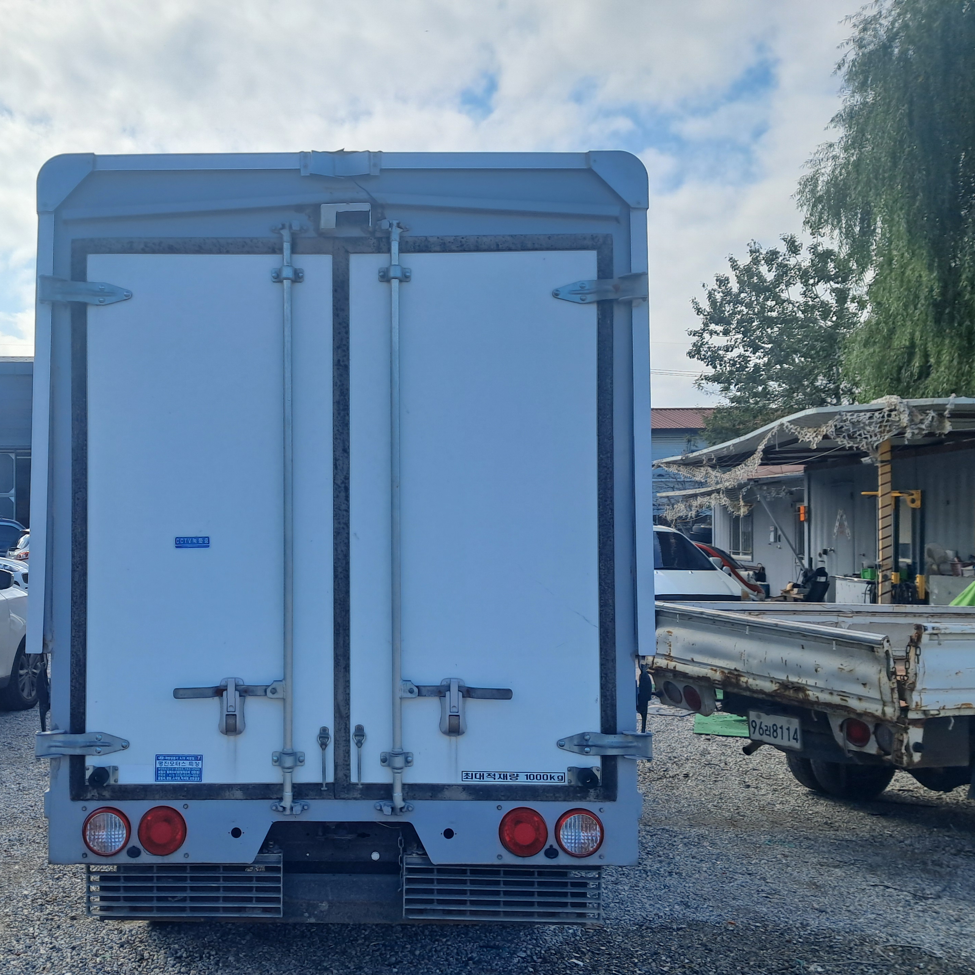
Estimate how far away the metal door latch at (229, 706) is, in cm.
310.7
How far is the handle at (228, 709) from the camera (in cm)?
310.7
